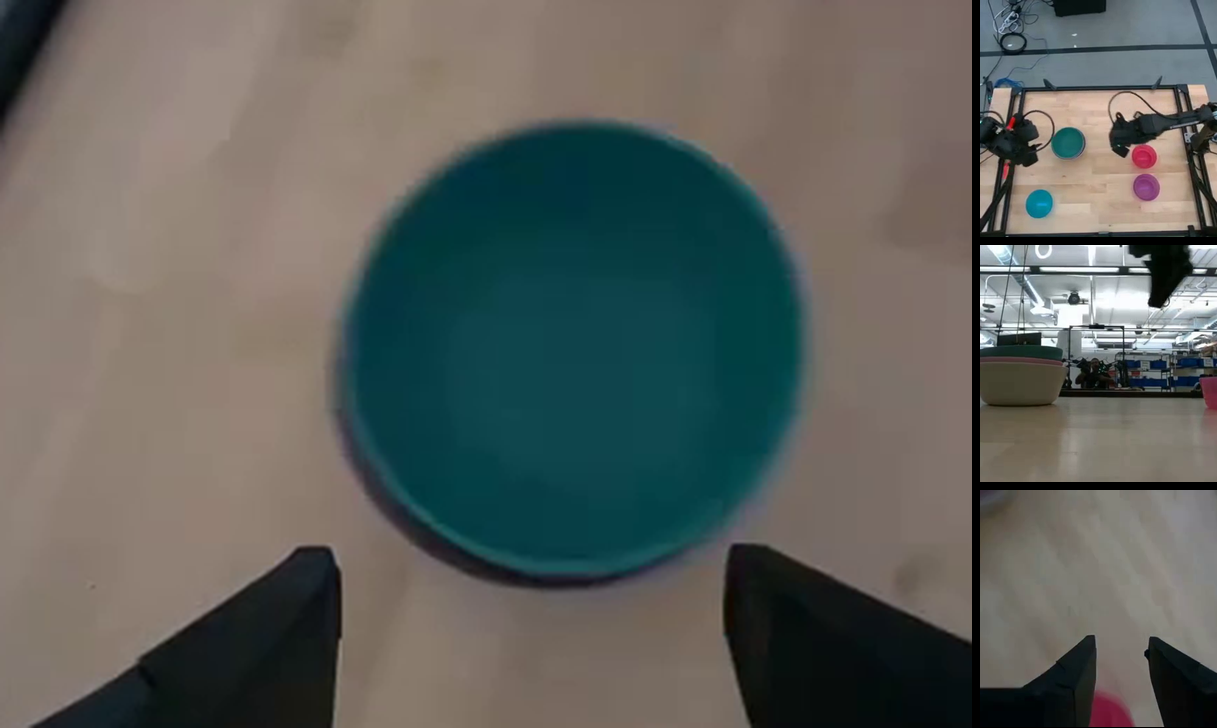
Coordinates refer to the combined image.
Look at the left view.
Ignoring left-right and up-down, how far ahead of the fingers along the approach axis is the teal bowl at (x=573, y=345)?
About 8.8 in
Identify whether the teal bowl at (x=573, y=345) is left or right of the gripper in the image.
Right
